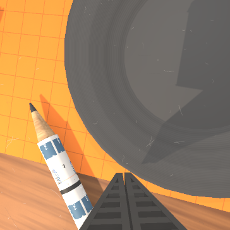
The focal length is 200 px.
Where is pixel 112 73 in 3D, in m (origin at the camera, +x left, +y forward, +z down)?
(0.002, 0.162, -0.034)

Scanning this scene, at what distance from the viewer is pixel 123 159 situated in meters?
0.147

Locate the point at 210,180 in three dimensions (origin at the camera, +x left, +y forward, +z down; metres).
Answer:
(-0.066, 0.139, 0.046)

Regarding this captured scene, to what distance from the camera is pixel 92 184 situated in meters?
0.178

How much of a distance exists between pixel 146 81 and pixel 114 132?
4.9 cm

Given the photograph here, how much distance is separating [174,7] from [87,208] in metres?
0.176

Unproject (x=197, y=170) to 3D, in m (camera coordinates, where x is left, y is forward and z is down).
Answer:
(-0.059, 0.143, 0.040)

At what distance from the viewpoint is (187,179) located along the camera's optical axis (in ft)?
0.464

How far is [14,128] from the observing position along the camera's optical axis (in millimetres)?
190

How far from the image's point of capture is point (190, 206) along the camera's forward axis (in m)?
0.162

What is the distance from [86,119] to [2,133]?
100 mm

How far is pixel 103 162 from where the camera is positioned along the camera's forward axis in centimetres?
17.4

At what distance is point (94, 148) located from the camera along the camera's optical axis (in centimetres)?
17.5

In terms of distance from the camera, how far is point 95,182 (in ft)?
0.581

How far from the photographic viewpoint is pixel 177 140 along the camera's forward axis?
15.4 cm

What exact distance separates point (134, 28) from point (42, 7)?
0.090 meters
